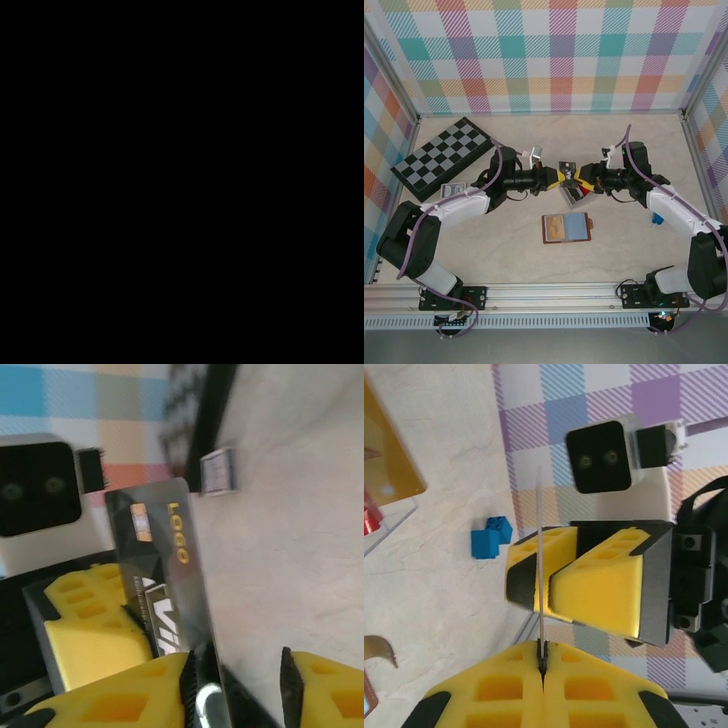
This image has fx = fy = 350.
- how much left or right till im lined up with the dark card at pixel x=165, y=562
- left 20 millimeters
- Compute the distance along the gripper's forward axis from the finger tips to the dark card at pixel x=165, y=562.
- approximately 17 millimeters
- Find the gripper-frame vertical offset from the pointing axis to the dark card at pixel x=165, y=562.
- up 22 millimeters
